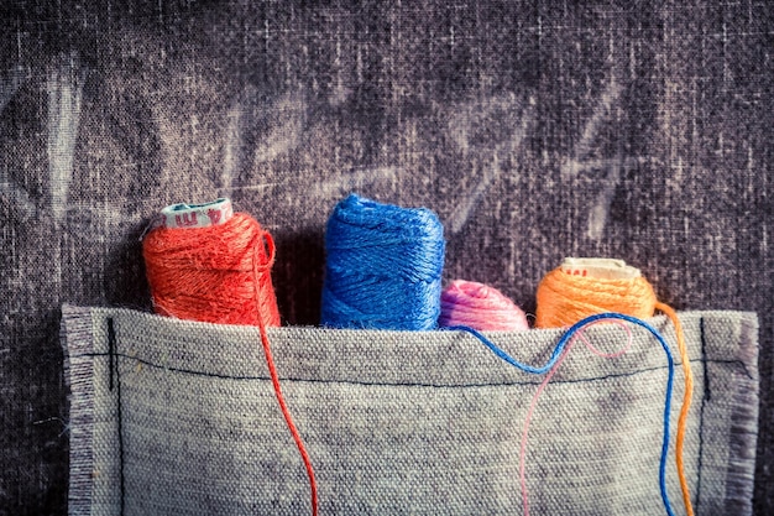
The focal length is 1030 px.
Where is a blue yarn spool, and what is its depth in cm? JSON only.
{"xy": [382, 266], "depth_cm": 18.7}
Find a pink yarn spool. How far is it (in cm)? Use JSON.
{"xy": [480, 308], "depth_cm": 19.4}
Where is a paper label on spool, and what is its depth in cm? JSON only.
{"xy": [600, 269], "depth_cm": 19.4}
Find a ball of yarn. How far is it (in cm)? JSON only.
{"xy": [213, 272], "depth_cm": 18.7}
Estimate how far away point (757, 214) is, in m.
0.206
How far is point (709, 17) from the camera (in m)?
0.202
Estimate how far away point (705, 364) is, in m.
0.200
